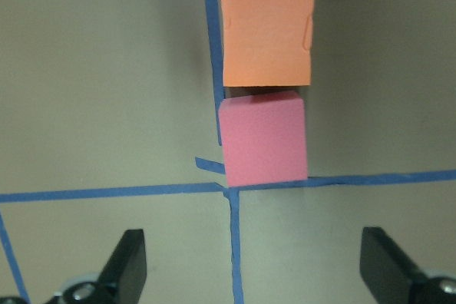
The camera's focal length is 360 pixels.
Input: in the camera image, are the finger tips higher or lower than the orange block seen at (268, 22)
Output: lower
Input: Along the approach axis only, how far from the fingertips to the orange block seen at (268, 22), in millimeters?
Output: 94
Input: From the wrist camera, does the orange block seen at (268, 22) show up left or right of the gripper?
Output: right
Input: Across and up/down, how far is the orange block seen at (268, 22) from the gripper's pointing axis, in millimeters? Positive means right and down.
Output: [13, -101]
